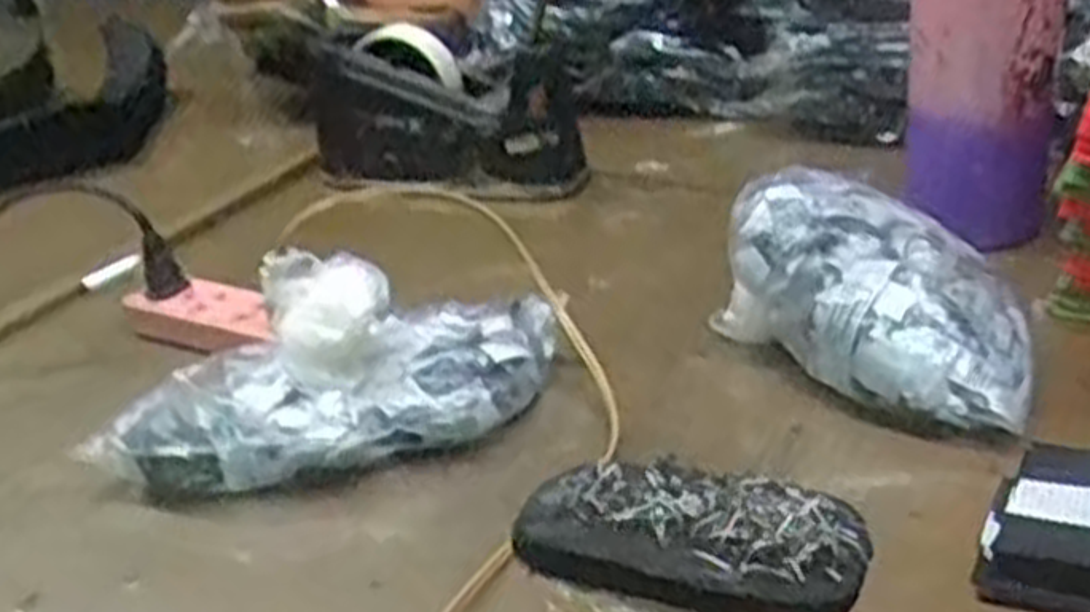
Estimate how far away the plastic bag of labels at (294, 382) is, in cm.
62.2
